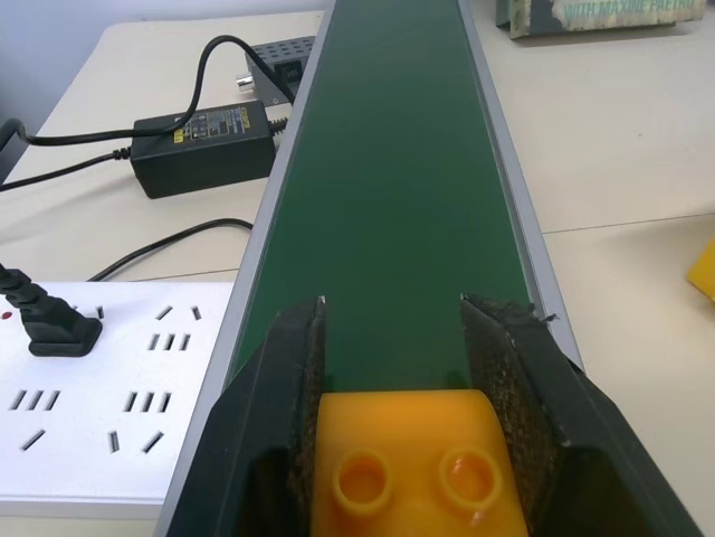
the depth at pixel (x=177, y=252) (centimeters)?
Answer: 26.8 centimeters
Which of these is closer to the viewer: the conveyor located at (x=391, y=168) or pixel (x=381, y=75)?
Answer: the conveyor located at (x=391, y=168)
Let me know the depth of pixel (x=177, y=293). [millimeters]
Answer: 212 millimeters
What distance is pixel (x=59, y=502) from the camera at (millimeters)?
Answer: 154 millimeters
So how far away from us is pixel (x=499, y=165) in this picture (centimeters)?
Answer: 17.0 centimeters
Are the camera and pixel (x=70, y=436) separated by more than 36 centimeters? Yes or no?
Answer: no
